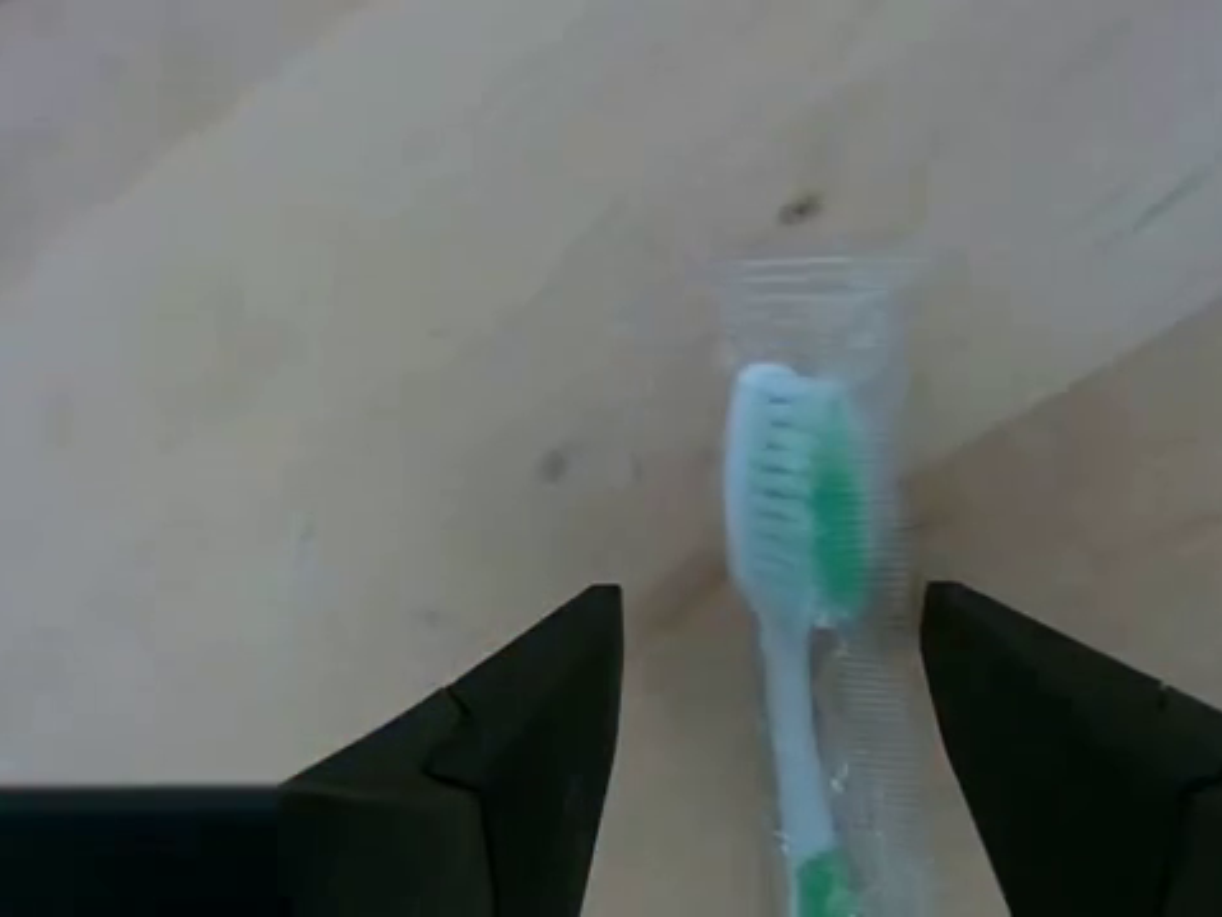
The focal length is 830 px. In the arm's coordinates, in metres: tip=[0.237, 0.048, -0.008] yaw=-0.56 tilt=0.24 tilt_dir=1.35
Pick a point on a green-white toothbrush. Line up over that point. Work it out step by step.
Green-white toothbrush: pixel (795, 457)
Where the gripper would land: (767, 595)
Gap right in the image ≈ 0.004 m
Gap up in the image ≈ 0.019 m
Image right, in the arm's axes = (cos(yaw), sin(yaw)) = (cos(-0.56), sin(-0.56)) = (0.847, -0.531)
Image up, in the arm's axes = (-sin(yaw), cos(yaw)) = (0.531, 0.847)
Move = gap right × image right + gap up × image up = 0.004 × (0.847, -0.531) + 0.019 × (0.531, 0.847) = (0.013, 0.014) m
Goal = tip + move = (0.237, 0.048) + (0.013, 0.014) = (0.250, 0.062) m
Length of the move = √(0.013² + 0.014²) = 0.019 m
Lined up already (within 0.02 m)? 0.019 < 0.02, so yes
